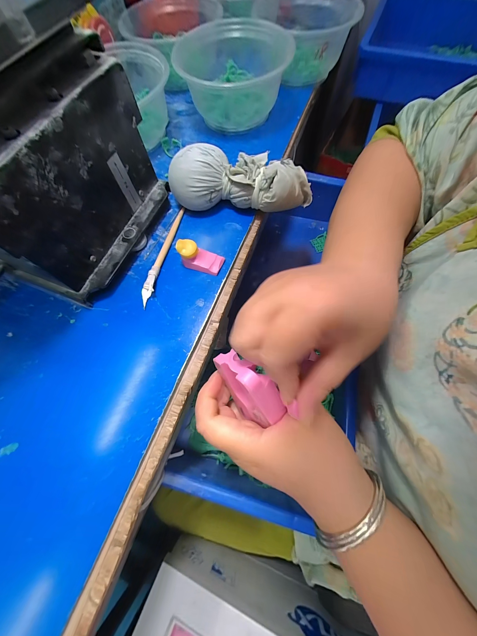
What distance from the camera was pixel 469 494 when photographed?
131mm

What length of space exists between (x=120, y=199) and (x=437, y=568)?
0.364 m

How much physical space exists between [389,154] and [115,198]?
0.863ft

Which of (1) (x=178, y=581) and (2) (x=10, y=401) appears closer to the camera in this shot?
(2) (x=10, y=401)

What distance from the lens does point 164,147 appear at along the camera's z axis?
28.5 centimetres

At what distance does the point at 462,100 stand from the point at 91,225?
0.320 m

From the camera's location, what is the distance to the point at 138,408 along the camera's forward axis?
0.181 m

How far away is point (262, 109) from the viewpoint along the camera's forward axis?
286 mm

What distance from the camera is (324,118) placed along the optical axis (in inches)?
22.83

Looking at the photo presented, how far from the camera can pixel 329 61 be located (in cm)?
30.6

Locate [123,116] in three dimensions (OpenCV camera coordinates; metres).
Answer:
(-0.092, -0.163, 0.184)

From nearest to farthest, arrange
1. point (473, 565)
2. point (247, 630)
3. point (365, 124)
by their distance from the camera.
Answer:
1. point (473, 565)
2. point (247, 630)
3. point (365, 124)

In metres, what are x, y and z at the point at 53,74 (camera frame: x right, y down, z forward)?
(-0.127, -0.167, 0.157)

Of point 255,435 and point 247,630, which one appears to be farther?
point 247,630

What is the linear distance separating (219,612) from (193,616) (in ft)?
0.093

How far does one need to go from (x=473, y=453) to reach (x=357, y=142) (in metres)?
0.774

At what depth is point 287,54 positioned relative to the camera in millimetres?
301

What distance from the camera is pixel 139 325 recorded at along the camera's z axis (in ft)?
0.681

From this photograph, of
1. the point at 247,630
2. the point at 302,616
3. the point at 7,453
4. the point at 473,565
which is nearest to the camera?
the point at 473,565

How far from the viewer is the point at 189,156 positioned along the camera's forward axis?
21.2 centimetres

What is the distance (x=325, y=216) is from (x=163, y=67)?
0.289m

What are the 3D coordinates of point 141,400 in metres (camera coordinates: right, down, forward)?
(-0.078, 0.066, 0.183)
